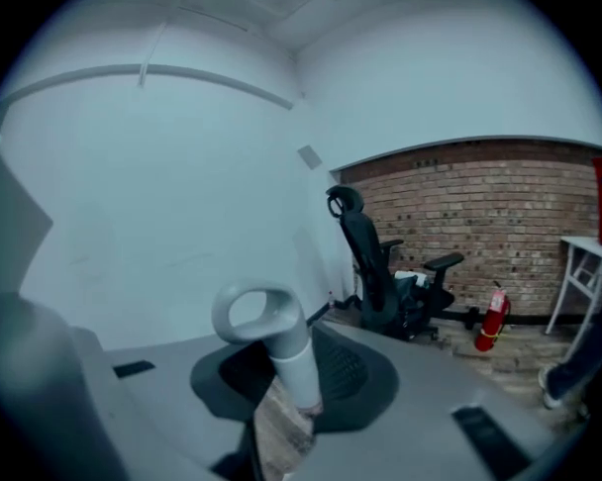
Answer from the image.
Is distance camera to the spot at (289, 215) smaller than 300 centimetres? Yes or no?
=> yes
What distance separates the spot at (402, 160) from the camera, in cm?
=> 97.7 centimetres
Quick one: depth of the spot at (435, 263), in cm?
=> 55.7 centimetres
I want to know how far the spot at (167, 251) is from the camera. (Unit: cm)
=> 57.4 centimetres
Let me check the distance from the spot at (172, 201) to the spot at (402, 160). (Unit: cm)
=> 154.0 centimetres
